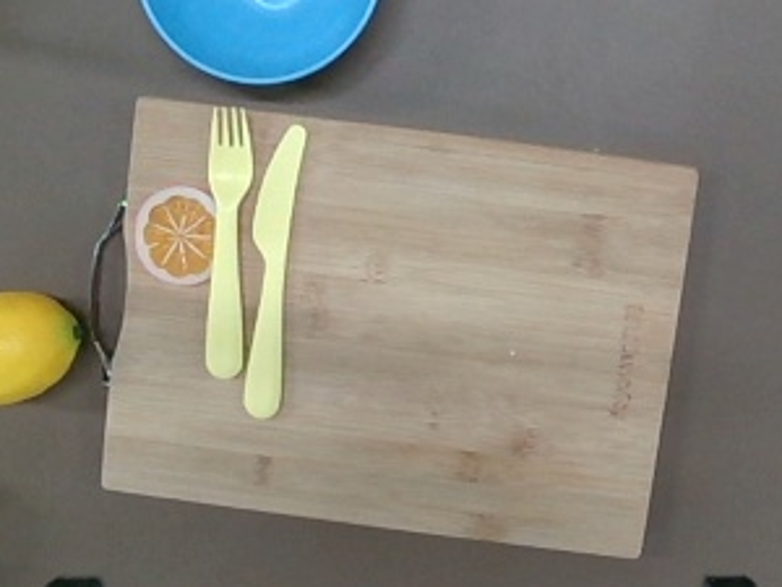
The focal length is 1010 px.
Operator: Would you need to add to the orange at pixel (175, 220)'s x-coordinate to reach the centre's x?
Robot: Yes.
Operator: If the wrist turned the camera away from the orange at pixel (175, 220), would it be turning left or right?
Robot: Right.
